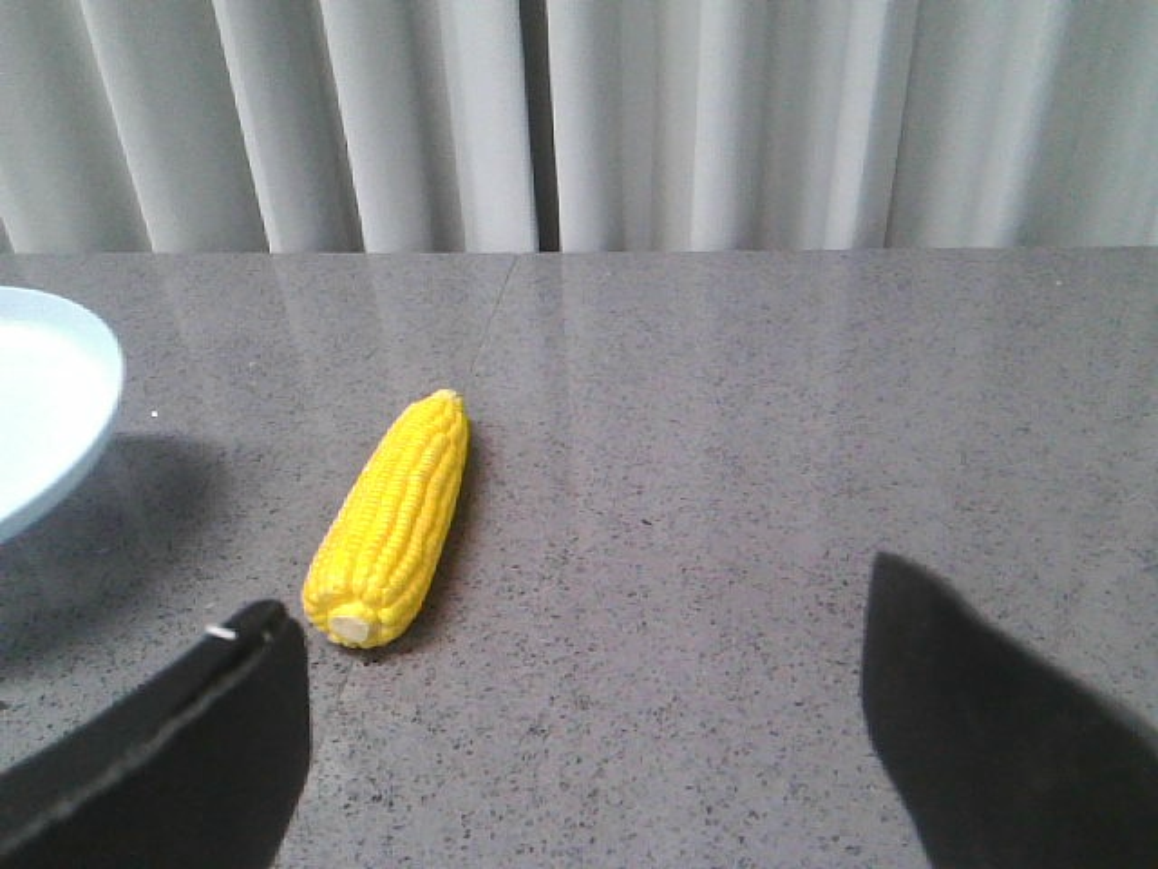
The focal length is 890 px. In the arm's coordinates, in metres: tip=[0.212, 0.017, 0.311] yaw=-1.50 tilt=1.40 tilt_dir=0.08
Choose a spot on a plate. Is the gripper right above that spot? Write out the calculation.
Plate: at (62, 362)
Spot straight below the gripper: below the picture
Offset right in the picture ~ -0.266 m
Offset up in the picture ~ 0.308 m
Picture right, in the arm's axes = (cos(yaw), sin(yaw)) = (cos(-1.50), sin(-1.50)) = (0.071, -0.997)
Picture up, in the arm's axes = (-sin(yaw), cos(yaw)) = (0.997, 0.071)
Move = offset right * picture right + offset up * picture up = -0.266 * (0.071, -0.997) + 0.308 * (0.997, 0.071) = (0.288, 0.287) m
Target = tip + move = (0.212, 0.017) + (0.288, 0.287) = (0.500, 0.304) m
Length of the move = sqrt(0.288**2 + 0.287**2) = 0.407 m
Lined up (within 0.02 m)? 0.407 >= 0.02, so no
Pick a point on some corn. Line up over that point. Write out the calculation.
Corn: at (371, 571)
Spot straight below the gripper: below the picture
Offset right in the picture ~ -0.102 m
Offset up in the picture ~ 0.200 m
Picture right, in the arm's axes = (cos(yaw), sin(yaw)) = (cos(-1.50), sin(-1.50)) = (0.071, -0.997)
Picture up, in the arm's axes = (-sin(yaw), cos(yaw)) = (0.997, 0.071)
Move = offset right * picture right + offset up * picture up = -0.102 * (0.071, -0.997) + 0.200 * (0.997, 0.071) = (0.192, 0.116) m
Target = tip + move = (0.212, 0.017) + (0.192, 0.116) = (0.404, 0.133) m
Length of the move = sqrt(0.192**2 + 0.116**2) = 0.224 m
Lined up before moving (within 0.02 m)? 0.224 >= 0.02, so no
